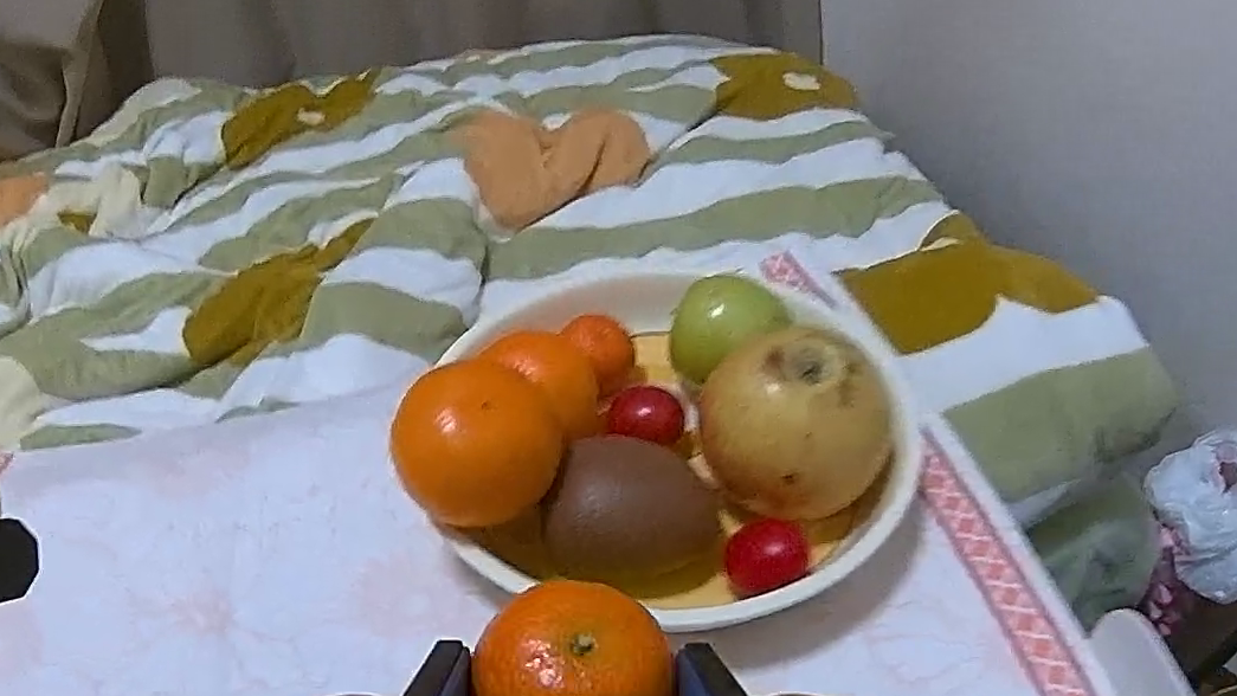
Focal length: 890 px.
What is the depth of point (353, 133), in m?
1.060
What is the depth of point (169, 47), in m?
1.223
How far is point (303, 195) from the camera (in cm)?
93.2
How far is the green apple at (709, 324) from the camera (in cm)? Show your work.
Actual size: about 4.9 cm
Endpoints: (669, 351), (765, 287)
Apparent size = sqrt((765 - 669)^2 + (351 - 287)^2) = 115 px
Distance = focal length * actual size / apparent size = 890 * 4.9 / 115 = 37.9 cm
